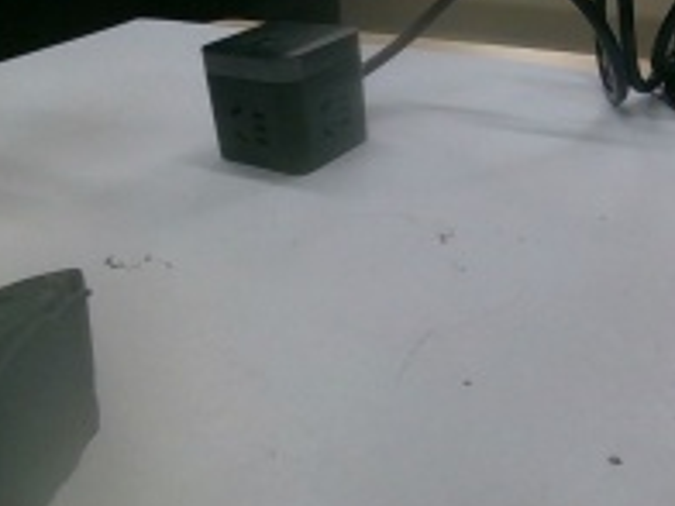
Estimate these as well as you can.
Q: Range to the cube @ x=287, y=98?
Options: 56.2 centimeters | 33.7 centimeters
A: 33.7 centimeters
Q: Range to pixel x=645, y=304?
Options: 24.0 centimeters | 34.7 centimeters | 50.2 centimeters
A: 24.0 centimeters
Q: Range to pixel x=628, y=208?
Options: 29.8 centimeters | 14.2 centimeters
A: 29.8 centimeters
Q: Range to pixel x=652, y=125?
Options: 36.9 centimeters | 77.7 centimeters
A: 36.9 centimeters
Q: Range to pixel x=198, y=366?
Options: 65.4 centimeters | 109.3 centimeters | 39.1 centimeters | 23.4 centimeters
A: 23.4 centimeters
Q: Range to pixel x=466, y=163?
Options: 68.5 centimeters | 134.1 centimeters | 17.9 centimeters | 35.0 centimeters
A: 35.0 centimeters
